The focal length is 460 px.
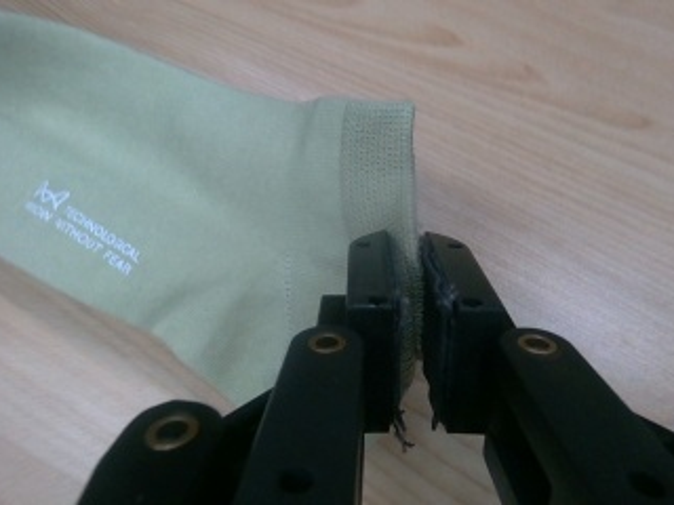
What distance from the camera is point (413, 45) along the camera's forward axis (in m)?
0.196

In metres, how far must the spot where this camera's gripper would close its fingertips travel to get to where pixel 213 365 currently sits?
0.055

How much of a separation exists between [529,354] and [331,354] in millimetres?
30

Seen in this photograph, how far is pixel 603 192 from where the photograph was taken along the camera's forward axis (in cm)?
17.0

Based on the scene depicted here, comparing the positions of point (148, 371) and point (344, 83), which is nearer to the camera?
point (148, 371)

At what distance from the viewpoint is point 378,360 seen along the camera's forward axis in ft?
0.253

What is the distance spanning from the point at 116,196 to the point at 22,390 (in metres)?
0.076

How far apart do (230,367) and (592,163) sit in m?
0.153

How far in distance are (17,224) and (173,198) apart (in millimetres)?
47

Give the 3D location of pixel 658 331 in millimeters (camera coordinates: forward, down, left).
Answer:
(152, 27, -111)

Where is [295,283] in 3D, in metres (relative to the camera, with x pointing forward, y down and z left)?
(0.122, 0.008, 0.011)

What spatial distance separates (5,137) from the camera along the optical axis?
141 millimetres

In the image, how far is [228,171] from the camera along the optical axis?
133mm

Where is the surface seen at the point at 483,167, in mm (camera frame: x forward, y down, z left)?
(175, -33, -57)

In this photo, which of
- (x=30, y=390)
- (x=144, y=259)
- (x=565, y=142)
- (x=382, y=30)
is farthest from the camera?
(x=382, y=30)

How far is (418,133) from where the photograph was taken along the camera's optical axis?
181 mm

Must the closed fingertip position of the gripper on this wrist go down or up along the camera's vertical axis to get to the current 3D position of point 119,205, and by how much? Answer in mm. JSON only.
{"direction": "up", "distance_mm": 20}

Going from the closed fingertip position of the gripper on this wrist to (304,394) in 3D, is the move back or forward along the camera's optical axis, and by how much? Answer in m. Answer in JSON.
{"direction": "back", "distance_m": 0.051}

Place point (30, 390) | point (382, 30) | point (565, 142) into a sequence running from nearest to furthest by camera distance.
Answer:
1. point (30, 390)
2. point (565, 142)
3. point (382, 30)

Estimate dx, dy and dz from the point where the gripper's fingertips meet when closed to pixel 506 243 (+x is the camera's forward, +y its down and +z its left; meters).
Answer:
(0.053, -0.010, -0.048)

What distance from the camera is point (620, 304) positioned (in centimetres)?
15.5

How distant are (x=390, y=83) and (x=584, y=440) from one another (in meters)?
0.167

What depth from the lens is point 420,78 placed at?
0.623 ft

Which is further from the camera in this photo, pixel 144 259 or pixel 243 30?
pixel 243 30

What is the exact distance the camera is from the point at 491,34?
0.196m

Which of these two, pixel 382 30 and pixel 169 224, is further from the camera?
pixel 382 30

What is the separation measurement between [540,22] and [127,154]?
17.9 centimetres
